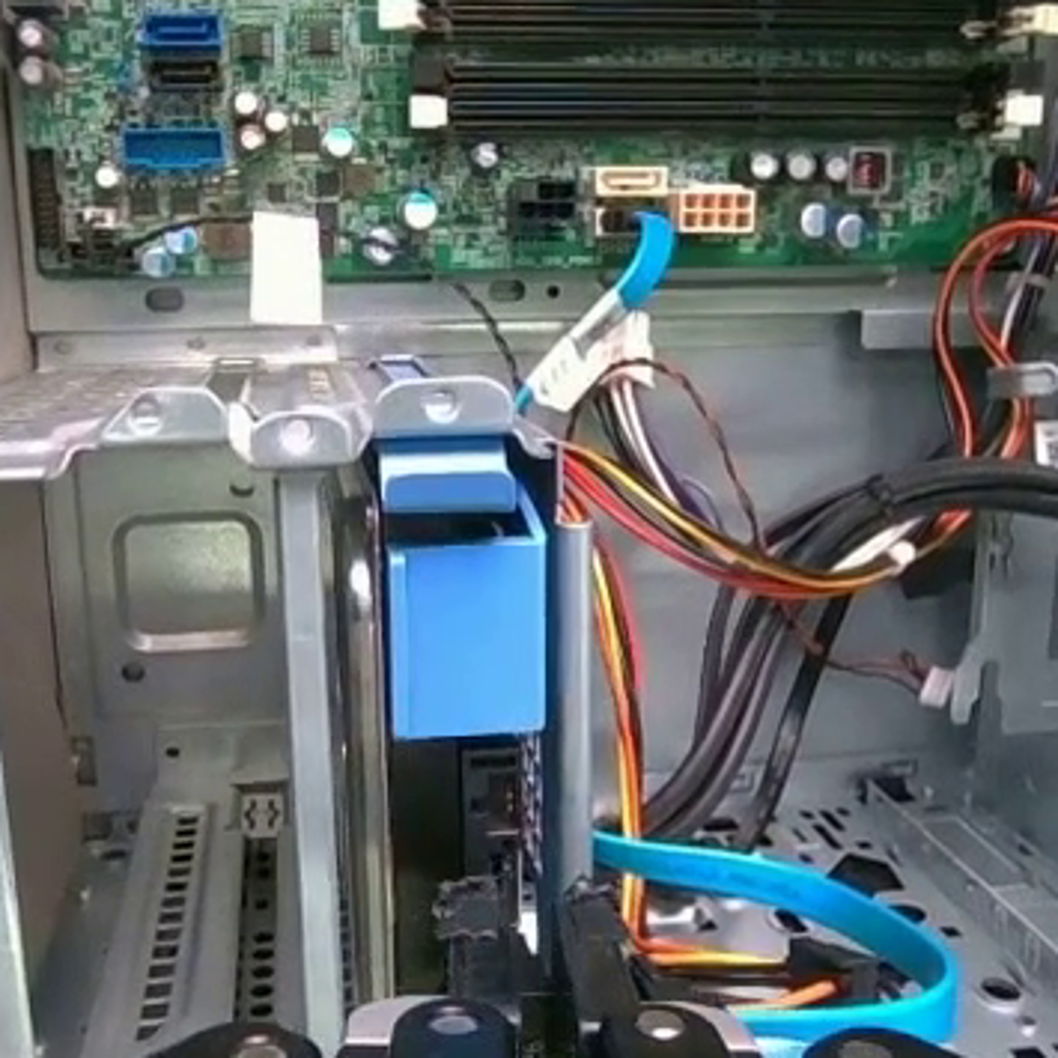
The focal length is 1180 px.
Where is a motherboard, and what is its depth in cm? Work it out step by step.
Position in the image: (466, 22)
Edge pixels: (10, 31), (1053, 31)
Size in the image = 1053 - 10 = 1043 px
True size ≈ 24.3 cm
Distance = focal length × true size / size in the image = 1180 × 24.3 / 1043 = 27.5 cm
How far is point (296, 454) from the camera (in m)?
0.150
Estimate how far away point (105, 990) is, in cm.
23.2
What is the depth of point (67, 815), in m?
0.292
